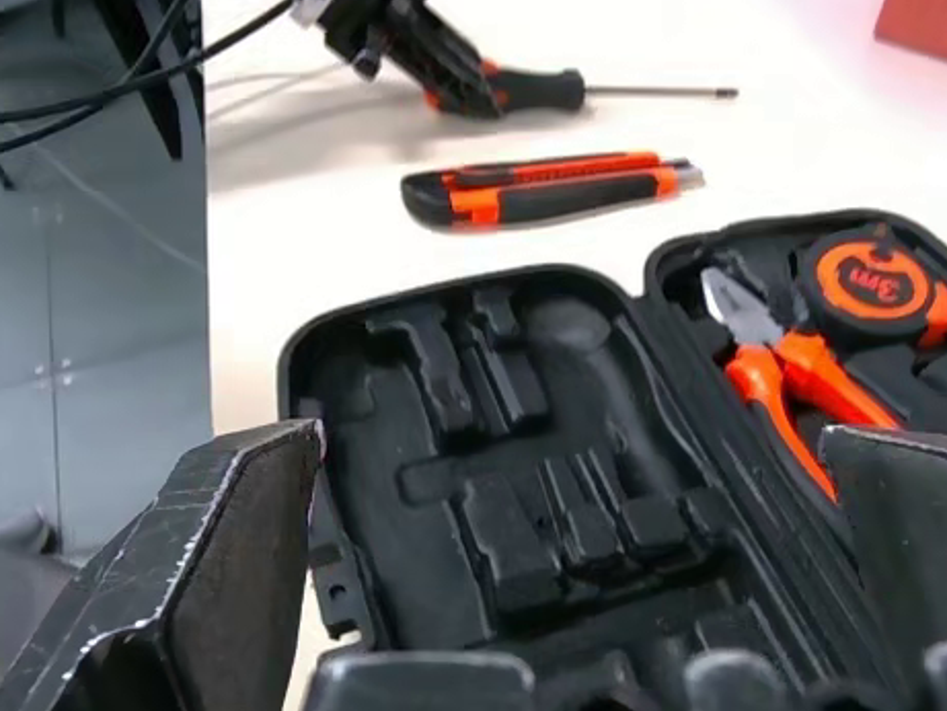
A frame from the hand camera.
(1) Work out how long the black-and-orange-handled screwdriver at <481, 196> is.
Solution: Estimated 6.1 inches.
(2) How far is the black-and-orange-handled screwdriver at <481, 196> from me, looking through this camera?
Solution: Looks like 15.3 inches.
